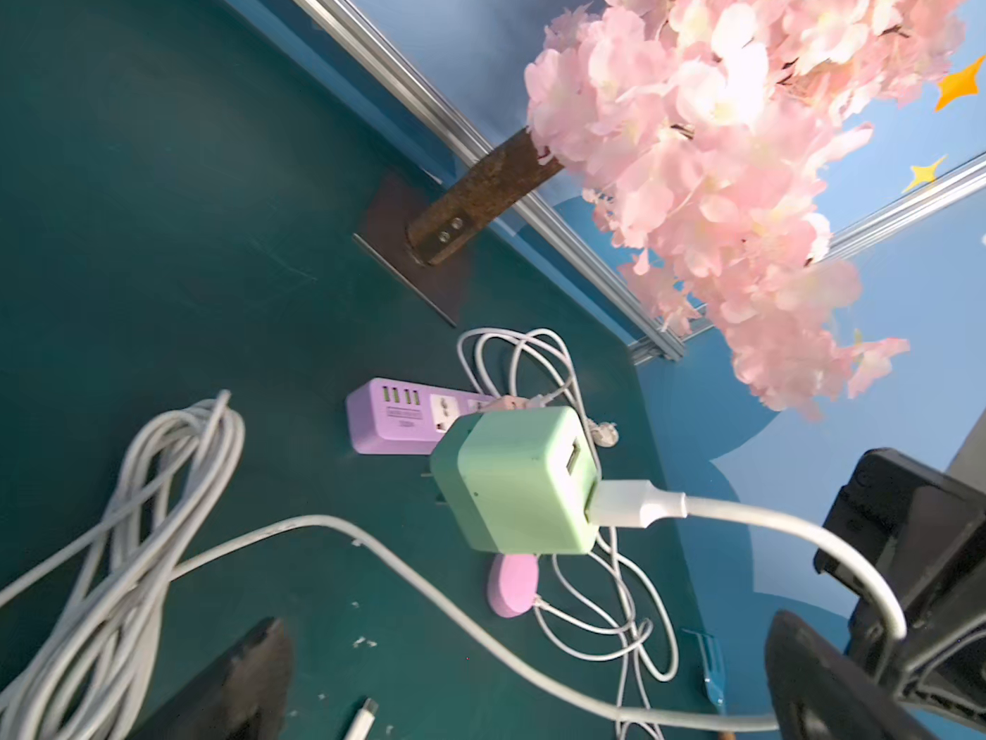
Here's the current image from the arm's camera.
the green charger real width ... 4.7 centimetres
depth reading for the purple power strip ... 36.9 centimetres
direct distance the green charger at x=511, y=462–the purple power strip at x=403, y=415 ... 25.6 centimetres
